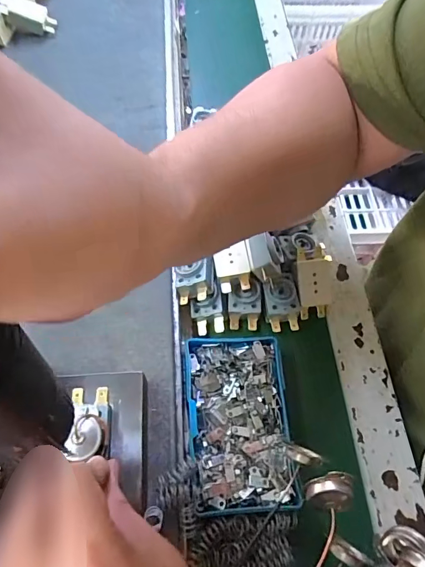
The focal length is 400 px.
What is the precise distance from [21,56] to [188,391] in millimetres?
391

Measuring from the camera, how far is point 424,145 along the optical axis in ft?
0.825

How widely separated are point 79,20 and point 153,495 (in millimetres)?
487

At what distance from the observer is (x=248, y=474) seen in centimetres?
26.3

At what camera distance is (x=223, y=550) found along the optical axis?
238mm

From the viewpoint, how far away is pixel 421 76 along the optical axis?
216 mm

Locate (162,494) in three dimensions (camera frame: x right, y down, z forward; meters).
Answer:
(-0.030, 0.125, 0.233)

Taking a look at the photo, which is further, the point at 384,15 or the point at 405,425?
the point at 405,425

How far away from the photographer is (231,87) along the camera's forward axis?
2.717 ft

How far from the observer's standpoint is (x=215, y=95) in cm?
83.2

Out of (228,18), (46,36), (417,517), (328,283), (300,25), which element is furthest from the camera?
(300,25)

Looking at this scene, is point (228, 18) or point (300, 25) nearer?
point (228, 18)

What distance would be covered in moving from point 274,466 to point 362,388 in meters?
0.096

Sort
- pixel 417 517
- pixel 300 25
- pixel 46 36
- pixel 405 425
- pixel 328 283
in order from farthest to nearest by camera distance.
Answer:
pixel 300 25, pixel 46 36, pixel 328 283, pixel 405 425, pixel 417 517

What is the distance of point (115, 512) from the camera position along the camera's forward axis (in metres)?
0.193

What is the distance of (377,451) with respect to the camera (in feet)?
0.941

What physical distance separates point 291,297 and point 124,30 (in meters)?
0.361

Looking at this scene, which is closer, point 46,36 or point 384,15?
point 384,15

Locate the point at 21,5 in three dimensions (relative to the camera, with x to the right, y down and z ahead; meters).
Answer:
(-0.203, -0.296, 0.419)

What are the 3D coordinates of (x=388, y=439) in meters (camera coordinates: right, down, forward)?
(0.128, 0.114, 0.292)

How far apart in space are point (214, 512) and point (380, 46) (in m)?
0.290

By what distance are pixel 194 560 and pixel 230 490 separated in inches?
1.70

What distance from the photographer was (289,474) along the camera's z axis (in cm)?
26.1
